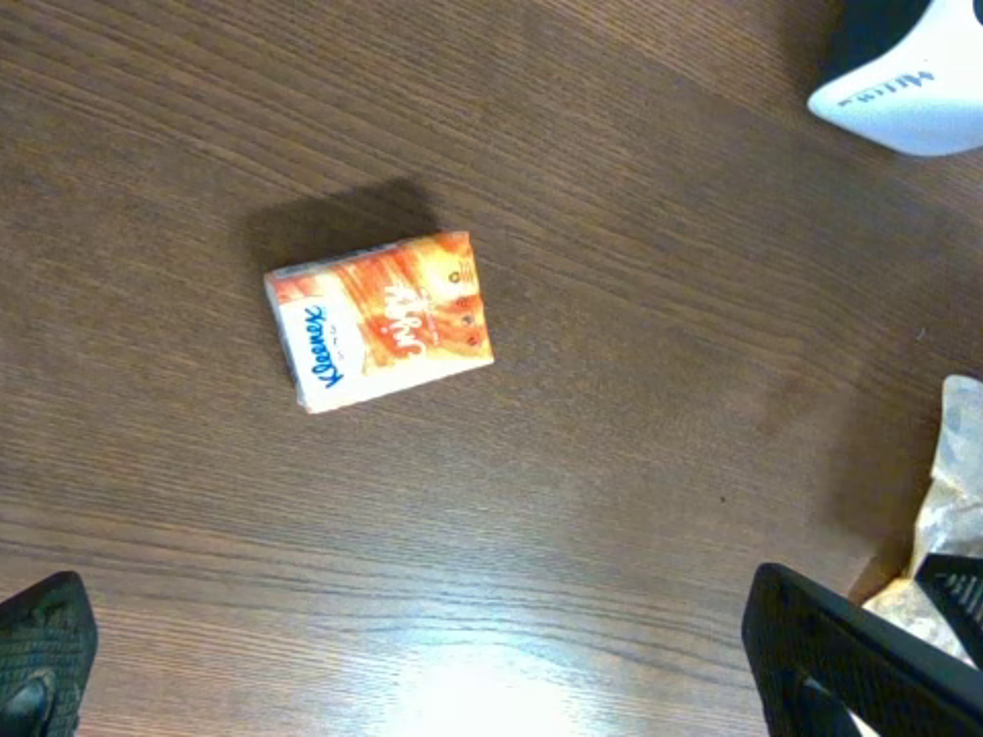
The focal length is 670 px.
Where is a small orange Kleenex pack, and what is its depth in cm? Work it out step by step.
Location: (379, 324)
Opposite edges: (283, 346), (480, 296)
Span in pixels = √((480 − 283)² + (346 − 296)²) = 203 px
True span ≈ 7.5 cm
Depth = focal length × true span / span in pixels = 670 × 7.5 / 203 = 24.8 cm
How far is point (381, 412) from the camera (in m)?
0.277
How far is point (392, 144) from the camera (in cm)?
26.1
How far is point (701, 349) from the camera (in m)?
0.314
